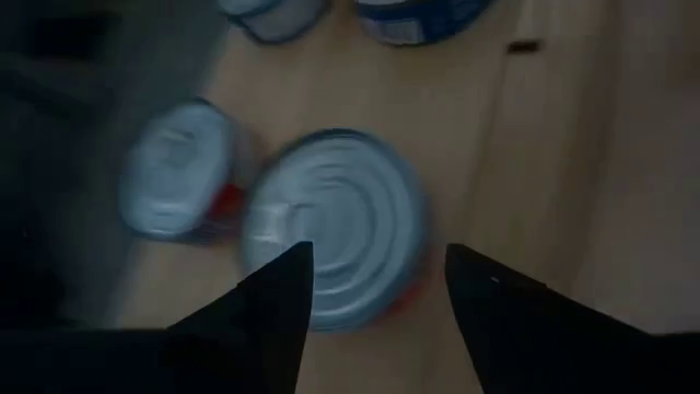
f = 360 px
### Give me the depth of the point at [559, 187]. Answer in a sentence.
The point at [559, 187] appears at a camera distance of 27.3 centimeters.

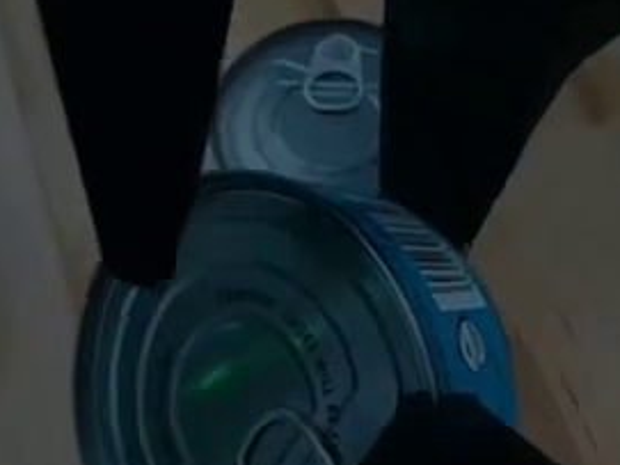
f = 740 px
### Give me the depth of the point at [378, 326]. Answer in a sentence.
The point at [378, 326] appears at a camera distance of 11.2 centimeters.

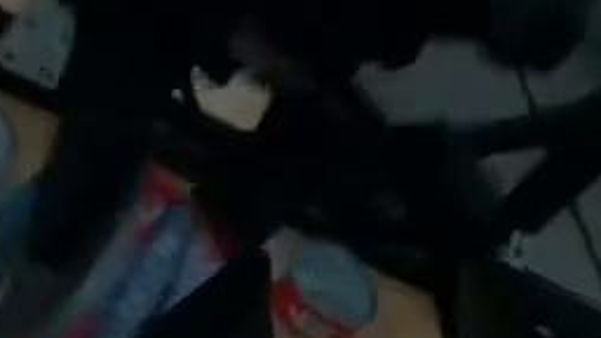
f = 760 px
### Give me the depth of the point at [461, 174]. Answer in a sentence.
The point at [461, 174] appears at a camera distance of 23.1 centimeters.

